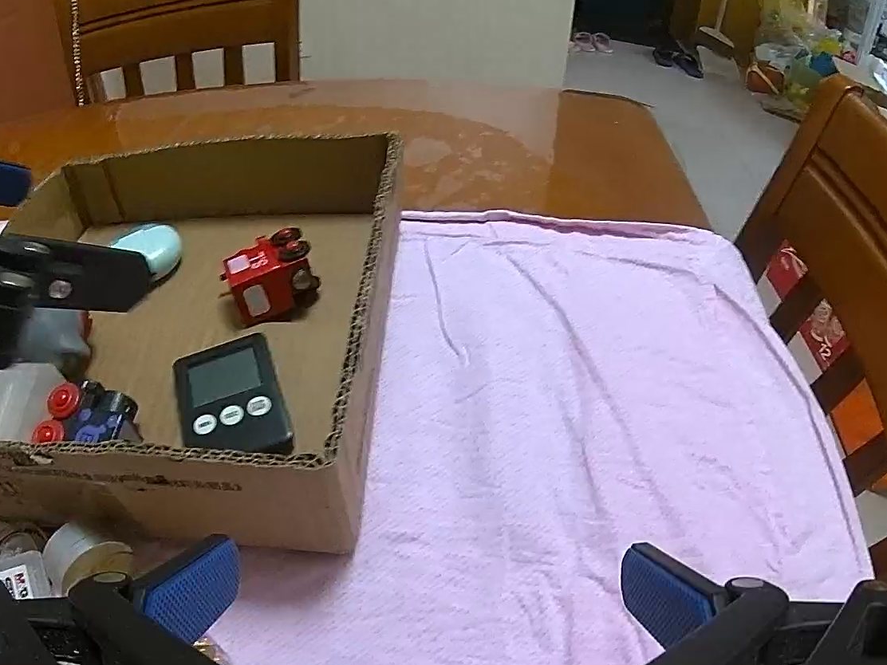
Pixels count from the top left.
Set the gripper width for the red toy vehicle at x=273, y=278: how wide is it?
4.5 centimeters.
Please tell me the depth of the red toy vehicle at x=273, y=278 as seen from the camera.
30.0 centimeters.
